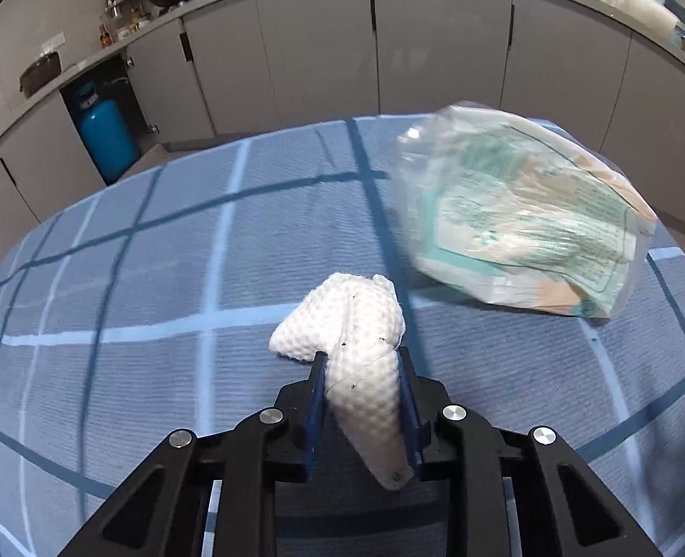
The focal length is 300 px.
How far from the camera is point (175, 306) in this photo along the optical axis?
163mm

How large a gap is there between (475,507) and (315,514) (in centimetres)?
8.3

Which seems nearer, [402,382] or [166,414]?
[402,382]

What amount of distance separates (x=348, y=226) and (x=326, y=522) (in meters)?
0.16

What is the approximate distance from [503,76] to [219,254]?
100.5 cm

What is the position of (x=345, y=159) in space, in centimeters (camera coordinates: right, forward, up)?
(0.2, 22.7, 9.4)

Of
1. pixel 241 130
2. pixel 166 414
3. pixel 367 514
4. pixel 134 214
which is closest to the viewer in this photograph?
pixel 367 514

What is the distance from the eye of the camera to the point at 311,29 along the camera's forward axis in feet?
2.54

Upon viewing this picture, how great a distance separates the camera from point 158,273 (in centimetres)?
18.3

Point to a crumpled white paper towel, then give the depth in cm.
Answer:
(357,334), 10.9 cm

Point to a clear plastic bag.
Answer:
[524, 216]

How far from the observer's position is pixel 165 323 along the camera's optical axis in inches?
6.20

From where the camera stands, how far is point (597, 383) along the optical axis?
0.11m

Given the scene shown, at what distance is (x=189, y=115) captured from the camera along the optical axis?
1.20 meters

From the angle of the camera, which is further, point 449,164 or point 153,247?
point 153,247

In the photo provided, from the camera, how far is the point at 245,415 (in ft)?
0.40

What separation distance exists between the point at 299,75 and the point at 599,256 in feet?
3.74

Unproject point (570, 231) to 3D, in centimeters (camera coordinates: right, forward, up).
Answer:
(11.6, 12.2, 2.5)

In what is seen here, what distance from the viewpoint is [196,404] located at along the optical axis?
0.13 meters

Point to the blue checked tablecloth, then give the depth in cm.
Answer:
(165, 255), 19.2 cm
